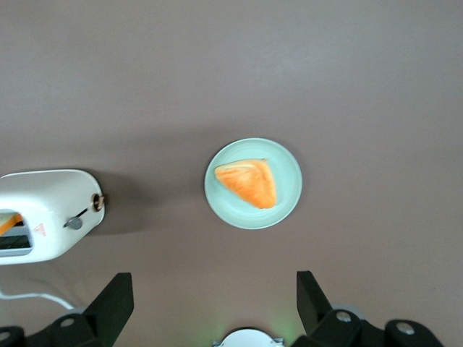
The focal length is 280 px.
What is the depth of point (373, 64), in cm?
52.9
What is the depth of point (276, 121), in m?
0.562
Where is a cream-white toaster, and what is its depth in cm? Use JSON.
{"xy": [47, 210], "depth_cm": 45.8}
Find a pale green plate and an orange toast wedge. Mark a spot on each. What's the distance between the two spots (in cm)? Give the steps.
Pale green plate: at (287, 203), depth ≈ 59.8 cm
Orange toast wedge: at (249, 182), depth ≈ 55.6 cm
Offset in the image plane ≈ 9.5 cm
Depth offset = 59.8 - 55.6 = 4.2 cm
Straight-line distance = sqrt(offset in the image plane^2 + depth offset^2) = sqrt(9.5^2 + 4.2^2) = 10.4 cm
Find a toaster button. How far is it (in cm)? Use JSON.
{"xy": [73, 223], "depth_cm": 47.9}
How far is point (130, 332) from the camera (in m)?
0.722
